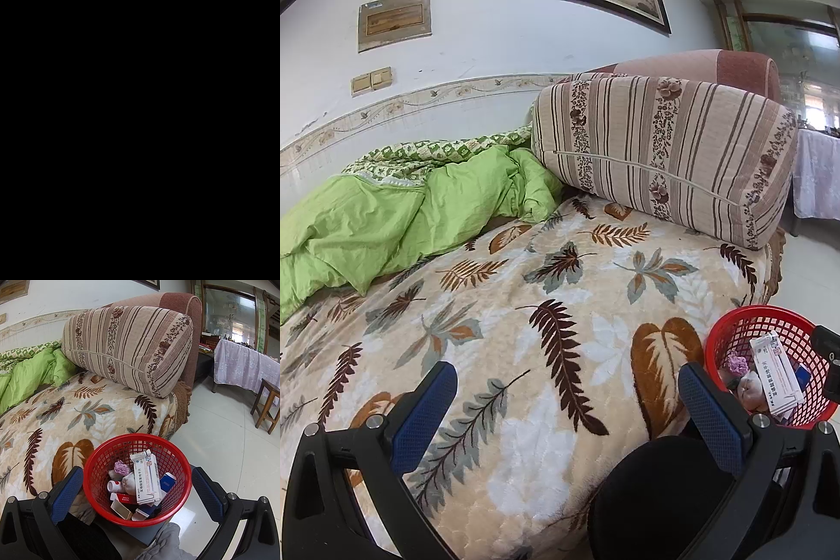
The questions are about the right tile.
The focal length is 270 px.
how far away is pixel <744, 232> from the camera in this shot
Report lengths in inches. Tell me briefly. I'd say 16.8 inches.
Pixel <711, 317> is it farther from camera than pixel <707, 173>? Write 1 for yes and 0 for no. 0
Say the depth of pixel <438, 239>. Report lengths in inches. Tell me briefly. I'd estimate 27.1 inches.
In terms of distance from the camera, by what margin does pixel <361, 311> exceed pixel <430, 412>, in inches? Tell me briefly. 15.4 inches, approximately.
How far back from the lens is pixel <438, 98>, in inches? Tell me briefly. Maybe 31.9 inches.
